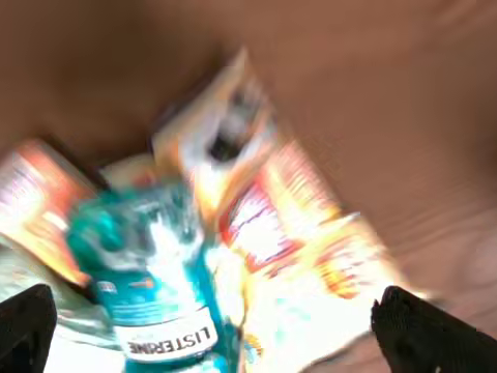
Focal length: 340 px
Query: Sideways distance, fingertips to the packet at [21, 201], in cm?
Result: 9.4 to the left
Query: Are the gripper and the teal pack at [139, 244] aligned to within 2 centimeters? Reply YES or NO.
Result: NO
Query: Forward distance along the gripper's axis, fingertips to the packet at [21, 201], in cm?
Result: 7.4
Query: Would a 8.8 centimeters advance of the TCP along its approach vector fall short of the teal pack at [139, 244]? Reply YES or NO.
Result: NO
